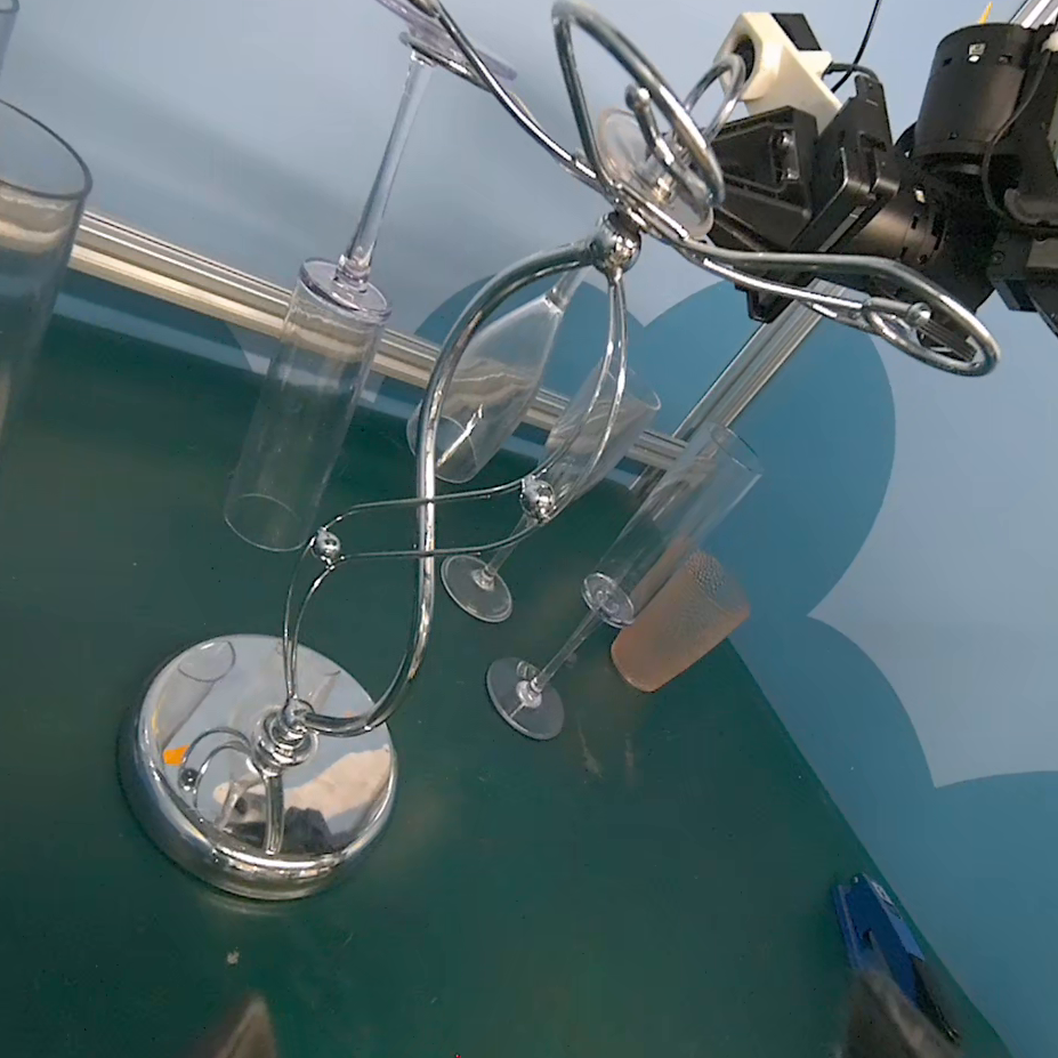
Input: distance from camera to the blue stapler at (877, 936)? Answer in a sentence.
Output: I'd say 62.0 cm.
